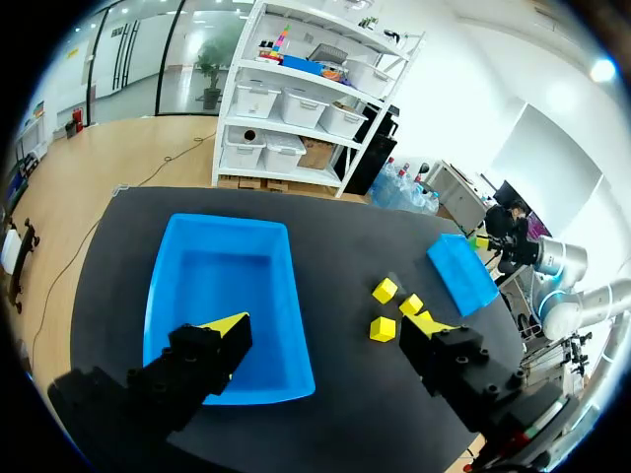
Q1. Who is nearer to the camera, the point at 302,369 or the point at 450,139?
A1. the point at 302,369

Q2. The point at 423,143 and the point at 274,387: which one is nearer to the camera?
A2. the point at 274,387

Q3. the depth at the point at 243,138 in feet?
A3. 4.0 feet

Q4. Estimate the distance between the camera and the point at 434,134. Use feet.
A4. 6.8 feet

